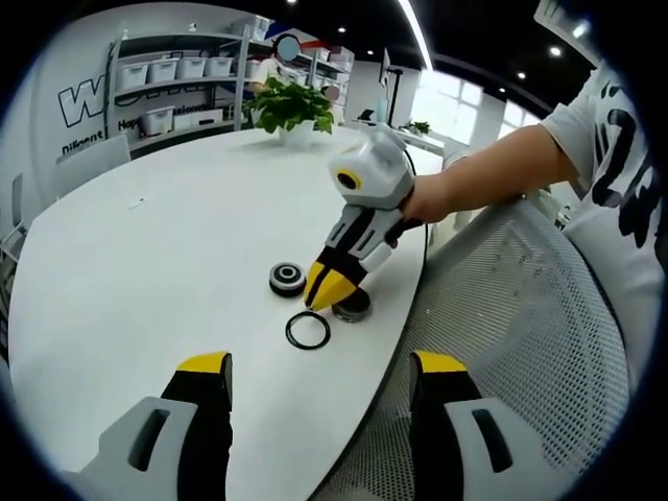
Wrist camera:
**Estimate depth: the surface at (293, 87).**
Around 67.5 cm.

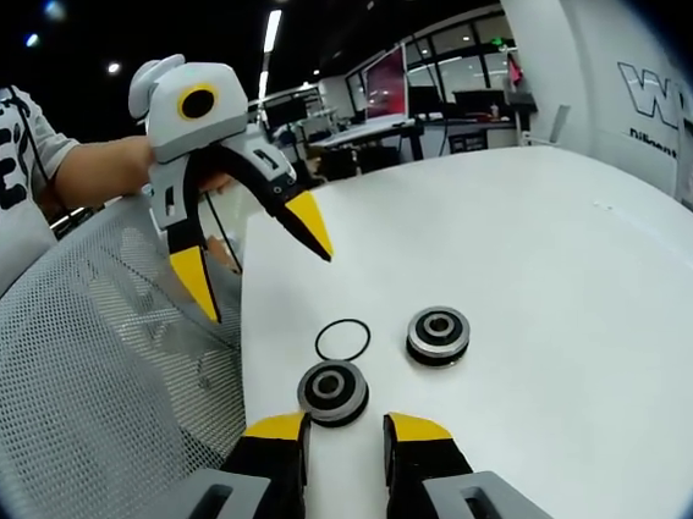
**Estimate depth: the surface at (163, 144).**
Around 12.8 cm.

